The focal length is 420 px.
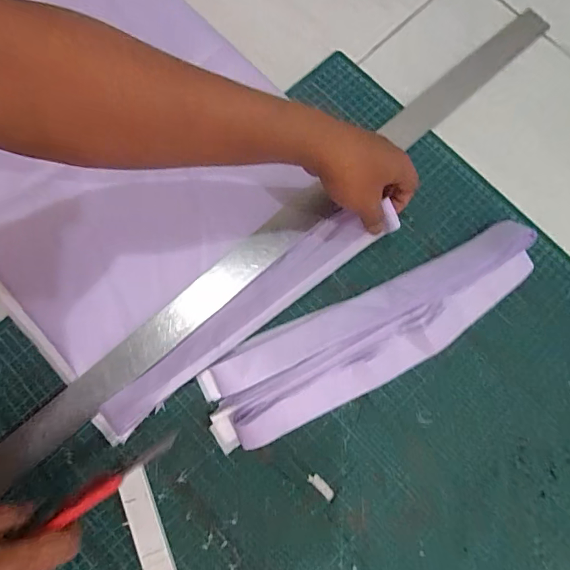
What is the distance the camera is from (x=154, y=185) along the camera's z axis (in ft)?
1.461

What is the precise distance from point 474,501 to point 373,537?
10.4 cm

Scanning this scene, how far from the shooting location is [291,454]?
16.03 inches

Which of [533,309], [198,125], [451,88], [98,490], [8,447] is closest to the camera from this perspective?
[198,125]

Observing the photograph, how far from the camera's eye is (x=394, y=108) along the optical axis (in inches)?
19.55

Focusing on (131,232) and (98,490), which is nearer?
(98,490)

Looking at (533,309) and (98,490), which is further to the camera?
(533,309)

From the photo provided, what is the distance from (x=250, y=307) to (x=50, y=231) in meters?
0.223

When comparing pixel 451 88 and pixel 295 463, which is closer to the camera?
pixel 295 463

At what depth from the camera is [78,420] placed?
408mm

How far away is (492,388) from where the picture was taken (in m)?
0.432

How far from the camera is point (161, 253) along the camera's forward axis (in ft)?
1.424

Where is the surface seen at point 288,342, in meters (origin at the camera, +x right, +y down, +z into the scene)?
(0.004, 0.059, 0.424)

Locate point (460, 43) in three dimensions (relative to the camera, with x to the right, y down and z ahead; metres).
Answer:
(0.218, -0.299, 0.518)

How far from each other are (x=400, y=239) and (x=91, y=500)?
1.249 ft

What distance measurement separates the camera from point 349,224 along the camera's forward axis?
0.443 m

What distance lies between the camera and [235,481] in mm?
400

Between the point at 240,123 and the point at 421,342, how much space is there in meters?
0.277

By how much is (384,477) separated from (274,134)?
13.07 inches

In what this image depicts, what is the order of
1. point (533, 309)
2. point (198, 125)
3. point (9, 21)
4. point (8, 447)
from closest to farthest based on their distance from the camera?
point (9, 21), point (198, 125), point (8, 447), point (533, 309)

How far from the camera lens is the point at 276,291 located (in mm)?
428

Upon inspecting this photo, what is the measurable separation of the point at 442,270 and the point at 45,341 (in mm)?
413

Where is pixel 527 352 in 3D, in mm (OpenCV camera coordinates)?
(257, 72, 442)
